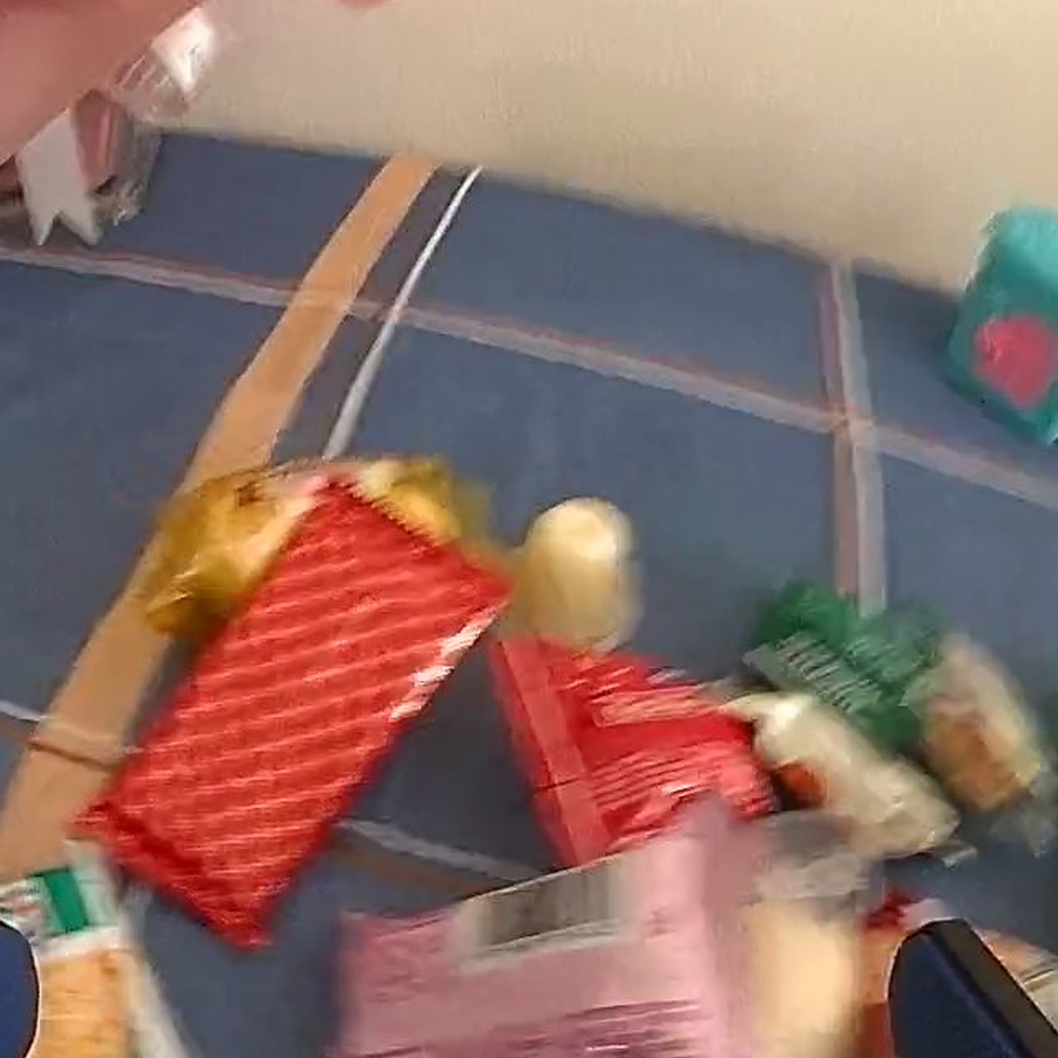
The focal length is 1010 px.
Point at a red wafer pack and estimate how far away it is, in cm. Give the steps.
Pixel: (364, 617)
Edges: (165, 890), (417, 535)
Size in pixels = √((417 - 165)² + (890 - 535)²) = 435 px
Physical size ≈ 11.6 cm
Depth = focal length · physical size / size in pixels = 1010 · 11.6 / 435 = 26.9 cm
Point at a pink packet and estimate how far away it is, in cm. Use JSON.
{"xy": [593, 983], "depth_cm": 18.5}
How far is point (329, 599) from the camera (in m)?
0.268
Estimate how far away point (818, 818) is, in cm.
24.9
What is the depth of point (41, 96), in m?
0.301
